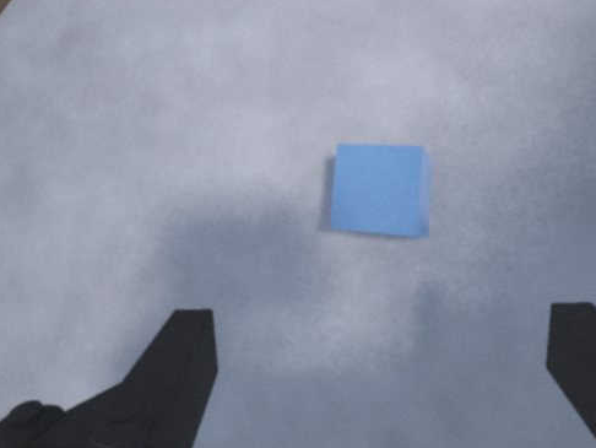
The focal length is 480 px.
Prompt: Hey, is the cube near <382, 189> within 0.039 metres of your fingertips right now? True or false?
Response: False

